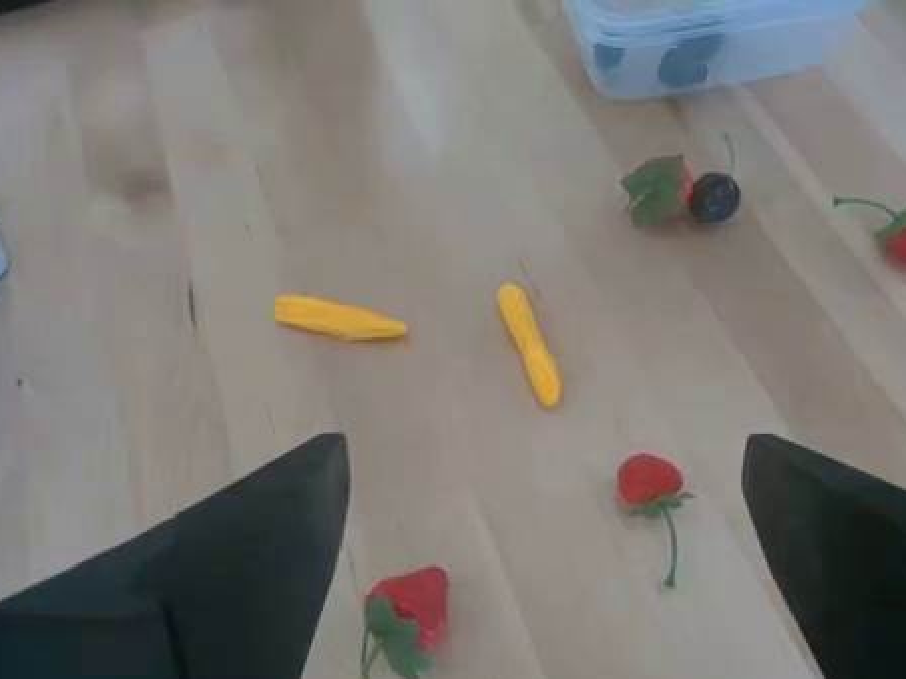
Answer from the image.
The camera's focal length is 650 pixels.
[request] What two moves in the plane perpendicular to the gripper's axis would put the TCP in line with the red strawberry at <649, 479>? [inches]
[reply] Shift 2.0 inches to the right and 3.4 inches down.
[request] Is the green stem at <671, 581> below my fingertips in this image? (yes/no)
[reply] Yes.
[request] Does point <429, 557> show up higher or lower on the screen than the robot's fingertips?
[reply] In the image, point <429, 557> appears lower than the robot's fingertips.
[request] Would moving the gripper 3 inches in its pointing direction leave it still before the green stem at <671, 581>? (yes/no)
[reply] Yes
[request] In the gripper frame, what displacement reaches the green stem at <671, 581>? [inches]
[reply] In the end effector's own frame, reaching the green stem at <671, 581> takes a move of 2.3 inches to the right, 4.8 inches down and 4.7 inches forward.
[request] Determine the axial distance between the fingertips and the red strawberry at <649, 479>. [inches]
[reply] Approx. 5.5 inches.
